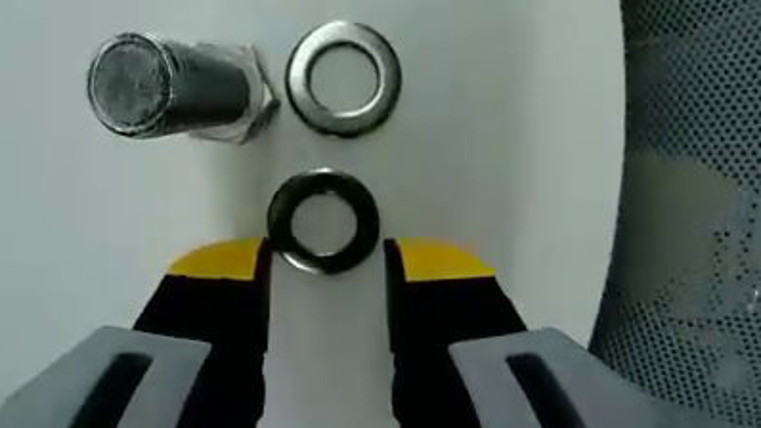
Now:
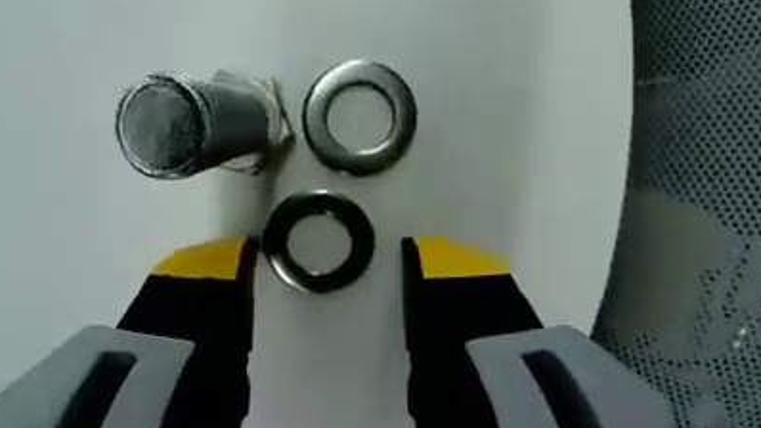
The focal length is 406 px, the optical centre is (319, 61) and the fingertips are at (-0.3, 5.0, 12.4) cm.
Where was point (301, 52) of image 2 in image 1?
[279, 19]
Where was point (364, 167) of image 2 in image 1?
[352, 129]
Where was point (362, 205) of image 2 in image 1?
[364, 182]
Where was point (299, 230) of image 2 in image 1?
[303, 211]
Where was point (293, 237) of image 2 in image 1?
[298, 219]
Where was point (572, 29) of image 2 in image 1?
out of view
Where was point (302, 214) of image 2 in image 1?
[305, 194]
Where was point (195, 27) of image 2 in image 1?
[174, 3]
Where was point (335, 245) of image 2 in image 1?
[341, 224]
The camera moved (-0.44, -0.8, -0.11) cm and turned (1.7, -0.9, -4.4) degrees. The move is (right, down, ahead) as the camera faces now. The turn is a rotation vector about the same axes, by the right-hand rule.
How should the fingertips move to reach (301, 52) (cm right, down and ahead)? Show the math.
Same point in image 1: (279, 19)
Lens distortion: small
Corrected for the turn = (279, 19) rotated by (-1.7, 0.9, 4.4) degrees = (288, 28)
Disparity in y = 28 - 52 = -24 px
Pixels from centre = 28 - 61 = -33 px
Depth = (focal length * move down - pixels from centre * move ahead) / disparity = (406 * (-0.8) - (-33) * (-0.11)) / (-24) = (-324.8 - 3.63) / (-24) = -328.43 / (-24) = 13.7 cm
Right of the camera = (x - centre x) * depth / focal length = (301 - 319) * 13.7 / 406 = -0.6 cm
Down from the camera = (y - centre y) * depth / focal length = (52 - 61) * 13.7 / 406 = -0.3 cm
From the fingertips = (right, down, depth) - fingertips = (-0.6, -0.3, 13.7) - (-0.3, 5.0, 12.4) = (-0.3, -5.3, 1.3) cm
Between the fingers? no
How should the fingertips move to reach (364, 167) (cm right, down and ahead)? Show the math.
Same point in image 1: (352, 129)
Lens distortion: too large to triangulate
Depth by eye ≈ 13.0 cm
Right of the camera = (x - centre x) * depth / focal length = (364 - 319) * 13.0 / 406 = 1.4 cm
Down from the camera = (y - centre y) * depth / focal length = (167 - 61) * 13.0 / 406 = 3.4 cm
From the fingertips = (right, down, depth) - fingertips = (1.4, 3.4, 13.0) - (-0.3, 5.0, 12.4) = (1.7, -1.6, 0.6) cm
Between the fingers? maybe
